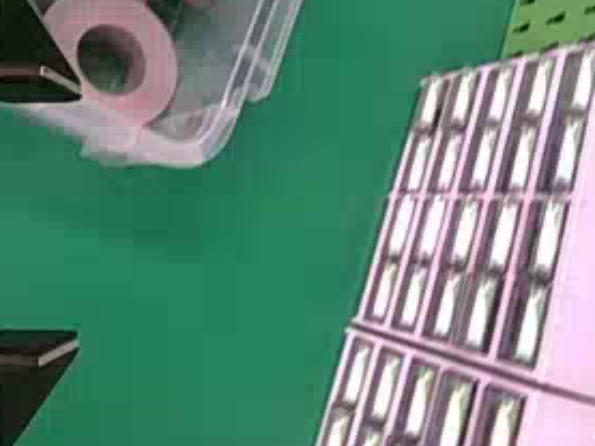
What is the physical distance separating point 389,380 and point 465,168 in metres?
0.243

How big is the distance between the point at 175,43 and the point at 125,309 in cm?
23.5

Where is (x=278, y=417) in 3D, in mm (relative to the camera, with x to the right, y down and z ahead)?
(-21, 211, 506)

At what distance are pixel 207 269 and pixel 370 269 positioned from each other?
0.222m

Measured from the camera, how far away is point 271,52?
31.3cm

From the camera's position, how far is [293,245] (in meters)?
0.506

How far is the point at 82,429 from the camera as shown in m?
0.380

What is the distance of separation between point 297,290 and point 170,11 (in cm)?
30.5

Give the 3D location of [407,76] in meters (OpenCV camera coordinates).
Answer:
(0.142, -0.191, 0.603)

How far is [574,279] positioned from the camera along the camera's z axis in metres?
0.418

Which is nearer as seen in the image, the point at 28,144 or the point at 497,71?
the point at 28,144

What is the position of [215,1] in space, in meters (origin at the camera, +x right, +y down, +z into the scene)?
(-0.065, -0.176, 0.361)

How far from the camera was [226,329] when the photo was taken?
460 mm

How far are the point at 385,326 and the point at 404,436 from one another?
11.5cm

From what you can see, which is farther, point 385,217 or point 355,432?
point 385,217

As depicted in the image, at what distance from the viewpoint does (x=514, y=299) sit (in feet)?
1.395

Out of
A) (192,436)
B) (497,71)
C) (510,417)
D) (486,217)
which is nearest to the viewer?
(510,417)

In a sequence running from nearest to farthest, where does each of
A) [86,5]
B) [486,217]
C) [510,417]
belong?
[86,5] → [510,417] → [486,217]

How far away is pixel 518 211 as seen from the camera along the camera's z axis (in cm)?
45.2

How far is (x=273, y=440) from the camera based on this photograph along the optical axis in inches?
19.80

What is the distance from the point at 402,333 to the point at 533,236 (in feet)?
0.542

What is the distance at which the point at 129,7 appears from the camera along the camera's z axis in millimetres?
331

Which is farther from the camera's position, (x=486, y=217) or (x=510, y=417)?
(x=486, y=217)
